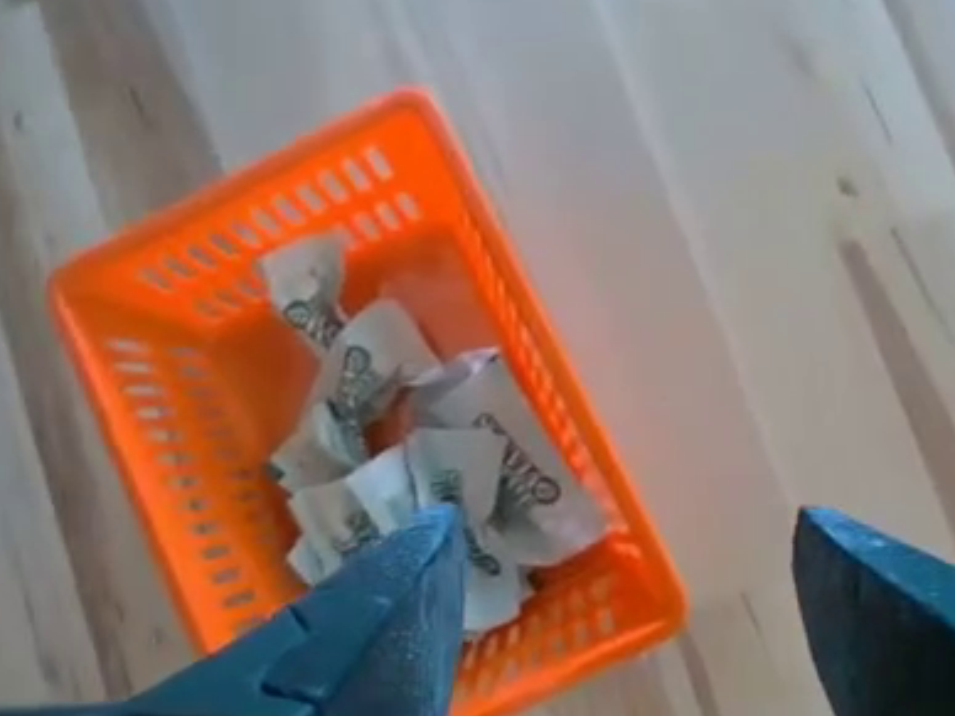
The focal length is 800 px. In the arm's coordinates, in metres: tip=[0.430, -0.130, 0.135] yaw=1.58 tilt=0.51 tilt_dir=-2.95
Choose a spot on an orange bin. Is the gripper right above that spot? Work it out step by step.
Orange bin: pixel (193, 367)
Going straight down, the gripper lands at: (642, 525)
Gap right in the picture ≈ -0.139 m
Gap up in the picture ≈ 0.046 m
Picture right, in the arm's axes = (cos(yaw), sin(yaw)) = (cos(1.58), sin(1.58)) = (-0.009, 1.000)
Picture up, in the arm's axes = (-sin(yaw), cos(yaw)) = (-1.000, -0.009)
Move = gap right × picture right + gap up × picture up = -0.139 × (-0.009, 1.000) + 0.046 × (-1.000, -0.009) = (-0.045, -0.139) m
Target = tip + move = (0.430, -0.130) + (-0.045, -0.139) = (0.385, -0.269) m
Distance to move = √((-0.045)² + (-0.139)²) = 0.146 m
Lined up (within 0.02 m)? 0.146 ≥ 0.02, so no
